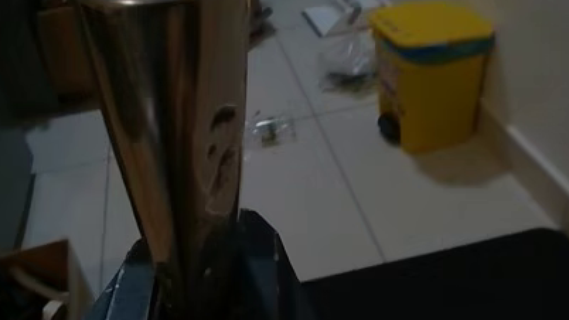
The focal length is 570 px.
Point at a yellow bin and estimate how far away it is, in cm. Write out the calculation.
Pixel: (433, 44)
Edges: (380, 80), (482, 70)
Apparent size = √((482 - 380)² + (80 - 70)²) = 102 px
Real size ≈ 21.7 cm
Depth = focal length × real size / apparent size = 570 × 21.7 / 102 = 121.3 cm
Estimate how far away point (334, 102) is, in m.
1.506
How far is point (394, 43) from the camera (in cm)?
114.3
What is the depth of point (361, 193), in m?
1.216
